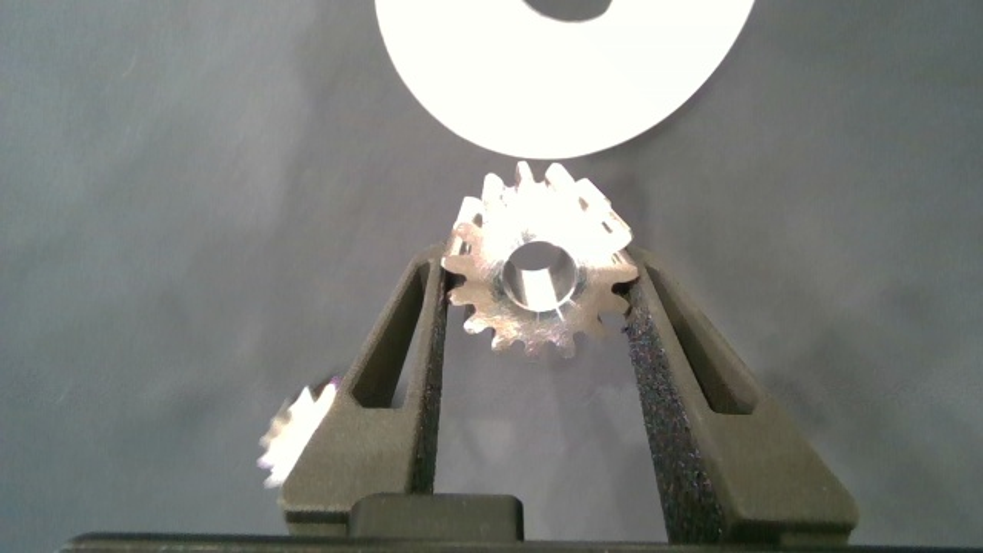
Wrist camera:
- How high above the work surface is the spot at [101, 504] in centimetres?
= 0.0
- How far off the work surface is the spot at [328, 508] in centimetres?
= 15.5
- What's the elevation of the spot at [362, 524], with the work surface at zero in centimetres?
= 15.8
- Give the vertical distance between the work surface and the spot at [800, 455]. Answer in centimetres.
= 14.2
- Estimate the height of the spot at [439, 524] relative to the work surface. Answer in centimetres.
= 15.8
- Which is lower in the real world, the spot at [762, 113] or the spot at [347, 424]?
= spot at [762, 113]
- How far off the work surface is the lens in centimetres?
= 21.1
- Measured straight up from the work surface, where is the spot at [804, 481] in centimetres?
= 14.6
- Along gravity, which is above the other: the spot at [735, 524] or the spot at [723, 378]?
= spot at [735, 524]
